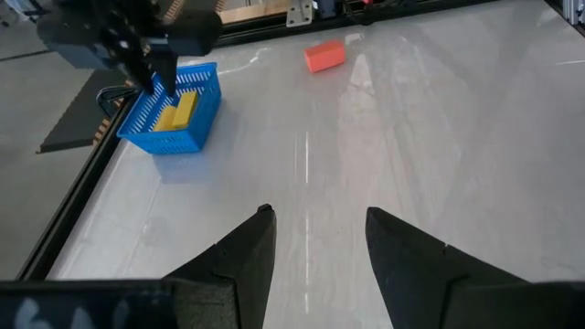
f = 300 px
<question>If a spotlight sweeping sideways lit the red block at column 324, row 55 first and then the yellow block at column 187, row 101, which way was it moving, right or left?</question>
<answer>left</answer>
<question>Is the pixel column number of the yellow block at column 187, row 101 higher than that of the image's centre column?</question>
<answer>no</answer>
